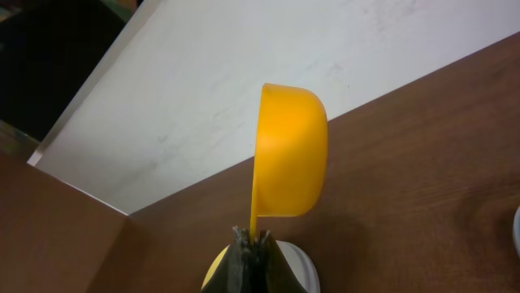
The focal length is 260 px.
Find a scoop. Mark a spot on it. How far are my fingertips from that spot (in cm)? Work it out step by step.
Where the fingertips would meet: pixel (257, 243), depth ≈ 9.5 cm
Scoop: pixel (291, 134), depth ≈ 10.1 cm
Ahead = object depth - fingertip depth = 10.1 - 9.5 = 0.6 cm
Right of the fingertips ≈ 1.3 cm
Down from the fingertips ≈ -3.9 cm
Straight-line distance = √(ahead² + right² + down²) = √(0.6² + 1.3² + (-3.9)²) = 4.2 cm
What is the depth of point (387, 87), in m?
0.474
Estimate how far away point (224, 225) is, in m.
0.566
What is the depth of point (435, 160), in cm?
34.1
